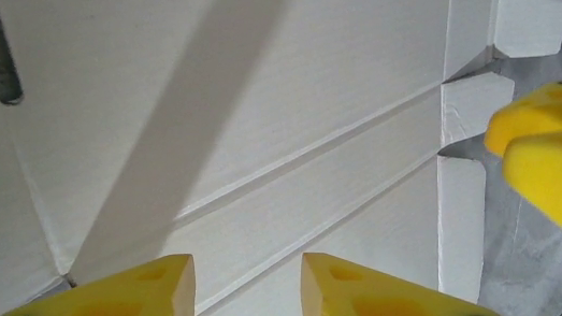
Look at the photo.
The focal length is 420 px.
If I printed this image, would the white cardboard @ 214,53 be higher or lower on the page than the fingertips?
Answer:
Higher.
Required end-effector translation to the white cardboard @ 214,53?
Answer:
10 mm left, then 33 mm up, then 60 mm forward.
